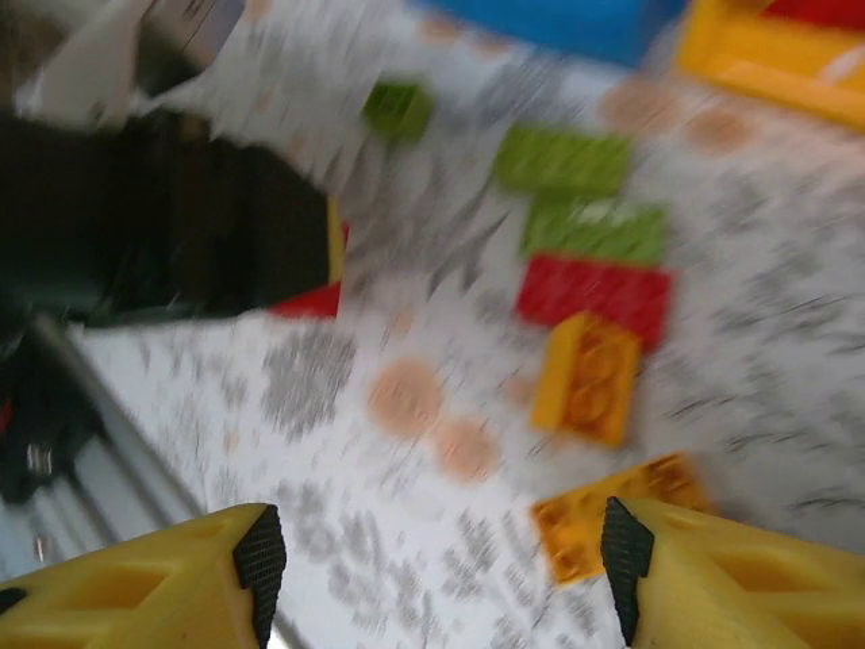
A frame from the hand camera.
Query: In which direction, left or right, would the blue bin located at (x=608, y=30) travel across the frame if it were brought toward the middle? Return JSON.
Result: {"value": "left"}
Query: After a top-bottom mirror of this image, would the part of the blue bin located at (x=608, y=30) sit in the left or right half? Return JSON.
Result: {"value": "right"}
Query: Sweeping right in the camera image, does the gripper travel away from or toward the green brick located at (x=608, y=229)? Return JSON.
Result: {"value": "toward"}
